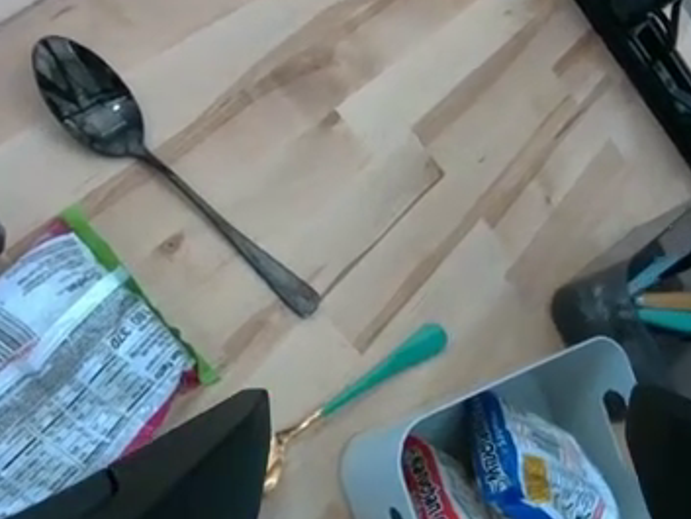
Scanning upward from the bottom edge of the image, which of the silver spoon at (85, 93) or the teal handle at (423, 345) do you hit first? the teal handle
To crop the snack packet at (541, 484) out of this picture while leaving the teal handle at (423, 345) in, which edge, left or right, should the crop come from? right
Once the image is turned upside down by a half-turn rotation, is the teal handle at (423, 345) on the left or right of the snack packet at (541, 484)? right
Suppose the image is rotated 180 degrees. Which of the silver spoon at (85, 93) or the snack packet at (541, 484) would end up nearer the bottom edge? the silver spoon
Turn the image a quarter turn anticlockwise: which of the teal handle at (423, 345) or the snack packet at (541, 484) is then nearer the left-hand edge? the teal handle
